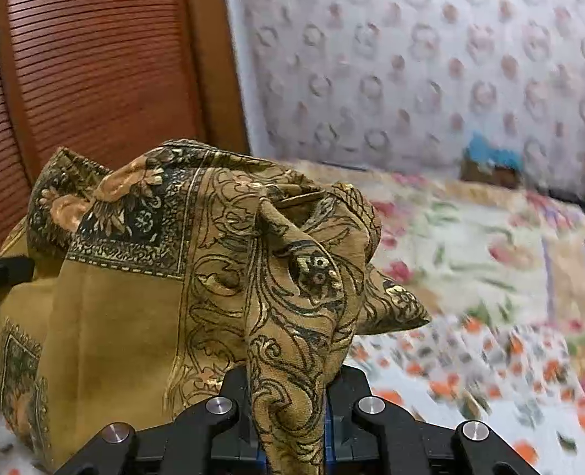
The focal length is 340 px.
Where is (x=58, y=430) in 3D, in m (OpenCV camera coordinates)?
(-0.127, 0.101, 0.131)

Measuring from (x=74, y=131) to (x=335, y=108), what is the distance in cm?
152.1

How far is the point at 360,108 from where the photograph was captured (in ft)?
6.200

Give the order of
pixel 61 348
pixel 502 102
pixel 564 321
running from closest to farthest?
pixel 61 348 → pixel 564 321 → pixel 502 102

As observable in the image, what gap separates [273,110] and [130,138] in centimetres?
133.5

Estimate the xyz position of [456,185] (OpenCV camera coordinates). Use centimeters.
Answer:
(60.0, -19.8, 115.1)

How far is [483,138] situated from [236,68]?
5.091 feet

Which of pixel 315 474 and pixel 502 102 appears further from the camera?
pixel 502 102

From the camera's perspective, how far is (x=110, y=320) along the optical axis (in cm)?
14.2

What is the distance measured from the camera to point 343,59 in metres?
1.788

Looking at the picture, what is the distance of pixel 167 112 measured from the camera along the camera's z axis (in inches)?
44.61

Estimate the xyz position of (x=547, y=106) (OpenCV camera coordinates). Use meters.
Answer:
(1.310, -0.702, 1.321)

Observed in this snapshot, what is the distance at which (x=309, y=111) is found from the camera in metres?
2.064

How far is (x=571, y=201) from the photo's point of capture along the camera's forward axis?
4.445 ft

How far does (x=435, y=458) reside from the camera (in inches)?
2.43

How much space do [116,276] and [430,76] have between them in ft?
6.227

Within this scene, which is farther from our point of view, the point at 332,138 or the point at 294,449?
the point at 332,138

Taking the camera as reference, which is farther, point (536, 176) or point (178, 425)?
point (536, 176)

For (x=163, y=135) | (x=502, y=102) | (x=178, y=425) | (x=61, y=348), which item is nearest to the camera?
(x=178, y=425)

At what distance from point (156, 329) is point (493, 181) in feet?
5.557

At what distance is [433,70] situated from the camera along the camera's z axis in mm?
1577

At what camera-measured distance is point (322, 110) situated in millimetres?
2016

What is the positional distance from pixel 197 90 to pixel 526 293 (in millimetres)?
1293
